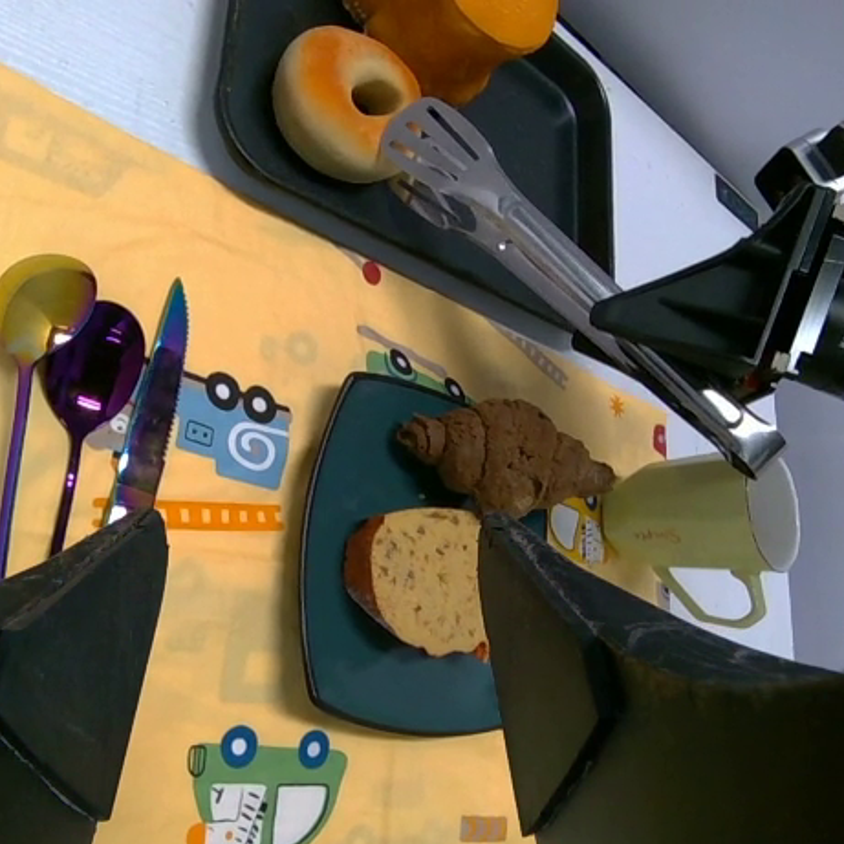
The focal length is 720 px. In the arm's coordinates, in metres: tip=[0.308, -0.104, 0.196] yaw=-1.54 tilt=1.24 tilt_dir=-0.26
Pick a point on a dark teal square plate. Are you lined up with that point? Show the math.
Dark teal square plate: pixel (368, 678)
Spot straight below the gripper: (37, 573)
Error right in the picture ≈ 0.157 m
Error up in the picture ≈ -0.044 m
Picture right, in the arm's axes = (cos(yaw), sin(yaw)) = (cos(-1.54), sin(-1.54)) = (0.031, -1.000)
Picture up, in the arm's axes = (-sin(yaw), cos(yaw)) = (1.000, 0.031)
Move = error right · picture right + error up · picture up = 0.157 · (0.031, -1.000) + (-0.044) · (1.000, 0.031) = (-0.039, -0.158) m
Target = tip + move = (0.308, -0.104) + (-0.039, -0.158) = (0.269, -0.262) m
Distance to move = √((-0.039)² + (-0.158)²) = 0.163 m
Lined up (within 0.02 m)? 0.163 ≥ 0.02, so no
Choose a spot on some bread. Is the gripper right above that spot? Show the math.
Bread: pixel (409, 568)
Spot straight below the gripper: (37, 573)
Error right in the picture ≈ 0.170 m
Error up in the picture ≈ 0.010 m
Picture right, in the arm's axes = (cos(yaw), sin(yaw)) = (cos(-1.54), sin(-1.54)) = (0.031, -1.000)
Picture up, in the arm's axes = (-sin(yaw), cos(yaw)) = (1.000, 0.031)
Move = error right · picture right + error up · picture up = 0.170 · (0.031, -1.000) + 0.010 · (1.000, 0.031) = (0.015, -0.170) m
Target = tip + move = (0.308, -0.104) + (0.015, -0.170) = (0.323, -0.274) m
Distance to move = √(0.015² + (-0.170)²) = 0.171 m
Lined up (within 0.02 m)? 0.171 ≥ 0.02, so no
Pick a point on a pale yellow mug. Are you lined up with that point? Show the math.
Pale yellow mug: pixel (691, 511)
Spot straight below the gripper: (37, 573)
Error right in the picture ≈ 0.386 m
Error up in the picture ≈ 0.056 m
Picture right, in the arm's axes = (cos(yaw), sin(yaw)) = (cos(-1.54), sin(-1.54)) = (0.031, -1.000)
Picture up, in the arm's axes = (-sin(yaw), cos(yaw)) = (1.000, 0.031)
Move = error right · picture right + error up · picture up = 0.386 · (0.031, -1.000) + 0.056 · (1.000, 0.031) = (0.068, -0.384) m
Target = tip + move = (0.308, -0.104) + (0.068, -0.384) = (0.376, -0.488) m
Distance to move = √(0.068² + (-0.384)²) = 0.390 m
Lined up (within 0.02 m)? 0.390 ≥ 0.02, so no
